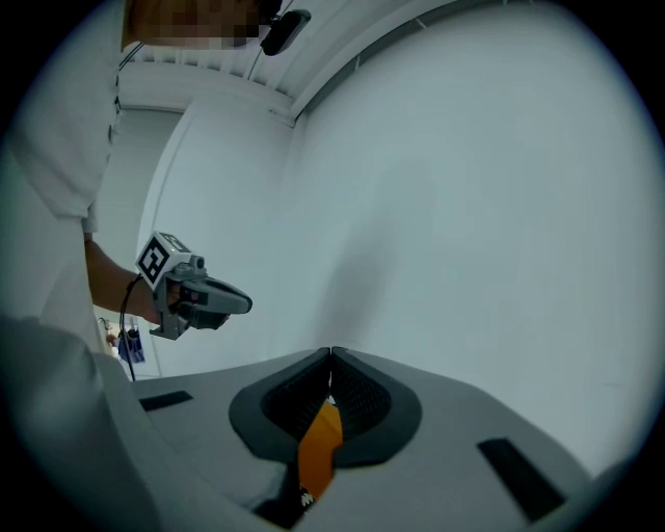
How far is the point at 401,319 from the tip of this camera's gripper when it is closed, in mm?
426

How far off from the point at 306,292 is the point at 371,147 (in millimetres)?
812

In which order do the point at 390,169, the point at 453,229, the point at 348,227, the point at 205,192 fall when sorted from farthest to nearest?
the point at 205,192
the point at 348,227
the point at 390,169
the point at 453,229

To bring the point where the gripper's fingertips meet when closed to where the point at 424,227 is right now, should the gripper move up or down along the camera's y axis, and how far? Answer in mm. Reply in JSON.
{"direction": "up", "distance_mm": 174}

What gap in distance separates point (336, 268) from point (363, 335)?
0.308 meters

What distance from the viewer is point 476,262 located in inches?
12.06

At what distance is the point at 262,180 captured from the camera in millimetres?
1187

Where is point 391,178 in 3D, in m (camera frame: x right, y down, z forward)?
(0.228, -0.336, 0.522)

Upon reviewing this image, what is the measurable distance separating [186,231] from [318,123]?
1.347m

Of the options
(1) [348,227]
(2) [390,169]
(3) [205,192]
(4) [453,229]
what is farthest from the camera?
(3) [205,192]

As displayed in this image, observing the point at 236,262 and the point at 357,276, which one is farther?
the point at 236,262

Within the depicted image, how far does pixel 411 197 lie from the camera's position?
457 mm

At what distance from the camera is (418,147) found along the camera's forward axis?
0.434m

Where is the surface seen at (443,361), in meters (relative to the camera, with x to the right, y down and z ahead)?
(0.303, 0.253, 0.331)

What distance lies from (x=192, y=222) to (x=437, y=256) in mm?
1425

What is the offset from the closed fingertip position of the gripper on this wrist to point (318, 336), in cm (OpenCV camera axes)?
(-5.4, 29.5, 64.7)

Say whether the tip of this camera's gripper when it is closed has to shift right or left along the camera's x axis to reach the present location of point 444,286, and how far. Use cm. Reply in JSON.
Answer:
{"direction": "right", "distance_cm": 31.2}

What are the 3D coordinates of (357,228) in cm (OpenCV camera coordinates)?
(11.3, -16.2, 63.1)

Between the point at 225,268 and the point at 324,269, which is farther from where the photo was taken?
the point at 225,268

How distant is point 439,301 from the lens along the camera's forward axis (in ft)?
1.217

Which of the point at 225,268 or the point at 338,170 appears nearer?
the point at 338,170

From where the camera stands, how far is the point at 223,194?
3.337 feet

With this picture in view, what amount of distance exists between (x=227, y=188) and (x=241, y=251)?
525 millimetres

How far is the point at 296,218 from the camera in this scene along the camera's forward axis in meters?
1.046

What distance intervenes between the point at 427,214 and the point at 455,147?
0.248m

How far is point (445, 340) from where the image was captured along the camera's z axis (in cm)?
34.0

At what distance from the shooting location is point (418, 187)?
440 mm
